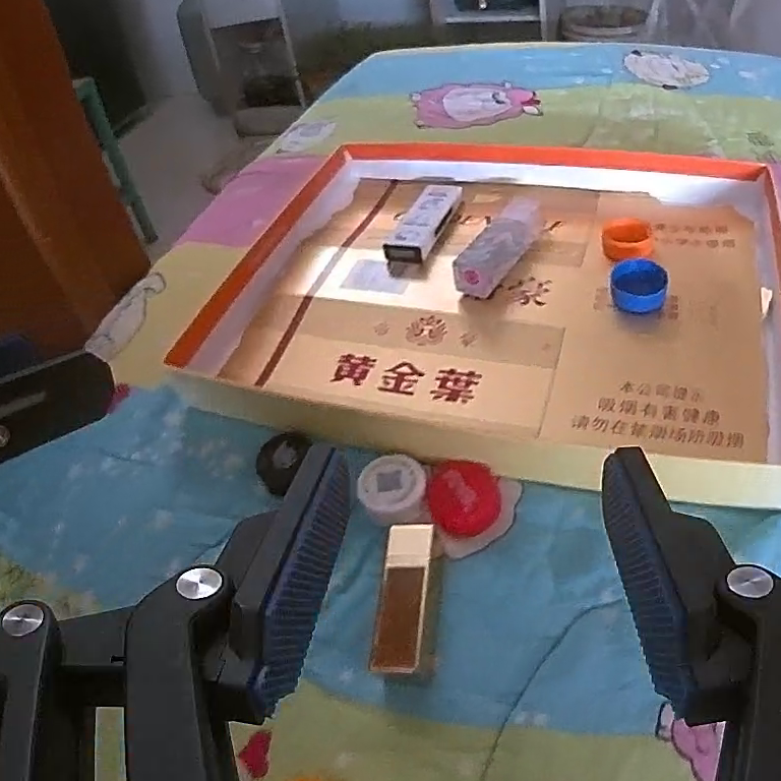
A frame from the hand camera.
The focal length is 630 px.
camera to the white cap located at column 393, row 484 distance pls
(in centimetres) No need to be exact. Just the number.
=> 25
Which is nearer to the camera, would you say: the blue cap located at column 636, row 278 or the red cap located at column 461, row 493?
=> red cap
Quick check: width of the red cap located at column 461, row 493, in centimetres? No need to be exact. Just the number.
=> 3
